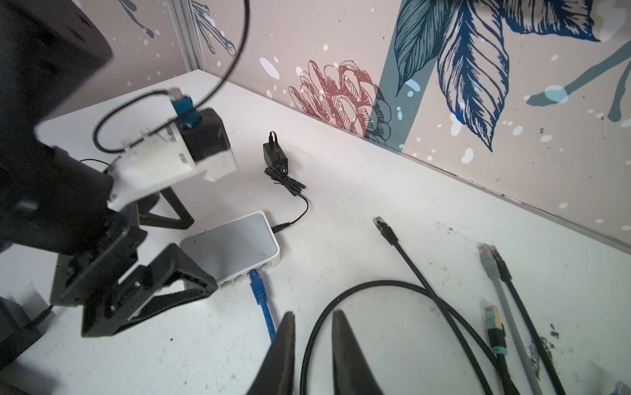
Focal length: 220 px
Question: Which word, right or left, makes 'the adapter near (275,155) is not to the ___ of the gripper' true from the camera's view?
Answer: right

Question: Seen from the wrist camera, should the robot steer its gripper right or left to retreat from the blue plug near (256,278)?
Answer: right

